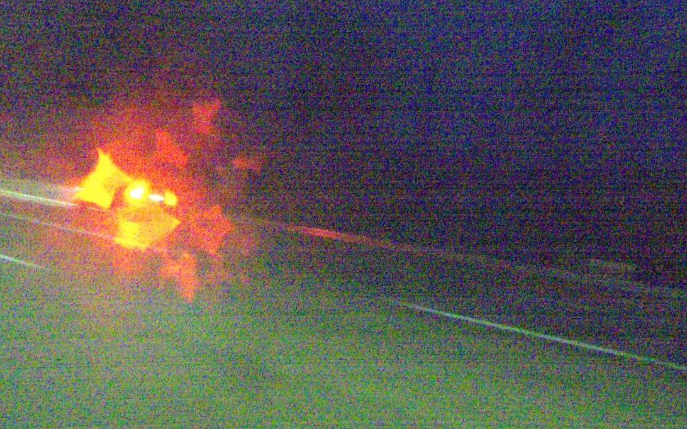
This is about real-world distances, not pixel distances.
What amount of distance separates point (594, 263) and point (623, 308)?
29.2 ft

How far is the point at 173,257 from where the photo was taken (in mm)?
12545

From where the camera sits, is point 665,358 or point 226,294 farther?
point 226,294

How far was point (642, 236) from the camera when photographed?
79.3 feet

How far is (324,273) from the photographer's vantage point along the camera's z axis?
562 inches

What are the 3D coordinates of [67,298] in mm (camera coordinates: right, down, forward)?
(-3170, 937, 7620)

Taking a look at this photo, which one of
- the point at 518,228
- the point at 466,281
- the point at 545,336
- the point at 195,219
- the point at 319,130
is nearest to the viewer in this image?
the point at 545,336

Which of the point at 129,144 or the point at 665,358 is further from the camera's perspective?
the point at 129,144

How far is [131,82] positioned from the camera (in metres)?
47.7

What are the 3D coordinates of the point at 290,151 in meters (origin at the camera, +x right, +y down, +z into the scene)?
(-3.23, -3.84, 39.75)

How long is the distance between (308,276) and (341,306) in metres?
3.15

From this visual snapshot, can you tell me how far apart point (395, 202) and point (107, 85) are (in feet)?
79.0

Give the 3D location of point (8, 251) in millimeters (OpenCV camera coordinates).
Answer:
(-5277, 573, 10560)

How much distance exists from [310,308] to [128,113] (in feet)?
140

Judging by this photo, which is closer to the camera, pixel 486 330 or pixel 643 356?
pixel 643 356

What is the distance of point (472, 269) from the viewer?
75.5ft

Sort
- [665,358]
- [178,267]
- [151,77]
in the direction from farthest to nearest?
[151,77] → [178,267] → [665,358]

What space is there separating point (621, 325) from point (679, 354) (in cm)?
338

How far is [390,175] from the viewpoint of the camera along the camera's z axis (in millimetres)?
37125

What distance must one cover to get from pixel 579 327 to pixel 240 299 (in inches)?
238

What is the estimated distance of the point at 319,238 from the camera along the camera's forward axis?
2819 cm

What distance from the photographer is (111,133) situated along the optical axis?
47.3 m

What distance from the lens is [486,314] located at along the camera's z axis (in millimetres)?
9618
